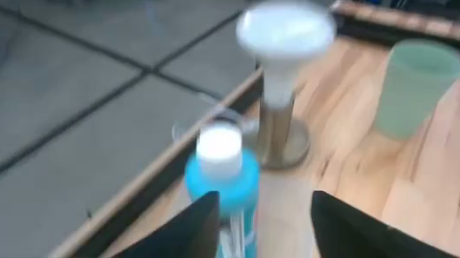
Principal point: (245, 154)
State the position of the bottle relative to the fingertips of the gripper as x, y, z values in m, with the camera axes being x right, y forward, z up.

(-0.023, 0.055, 0.009)

